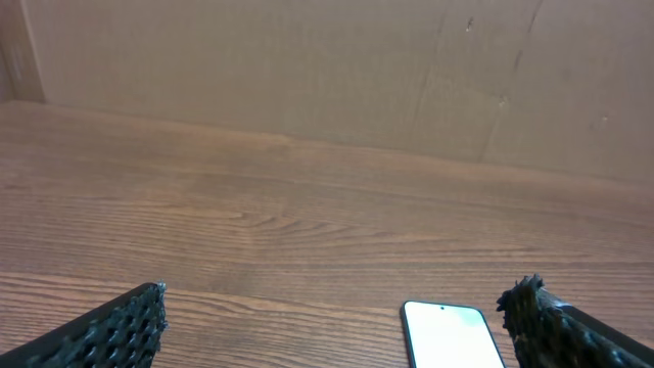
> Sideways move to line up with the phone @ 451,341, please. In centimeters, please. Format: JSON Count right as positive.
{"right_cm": 11}
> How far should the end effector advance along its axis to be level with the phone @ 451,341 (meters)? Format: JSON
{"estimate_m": 0.12}
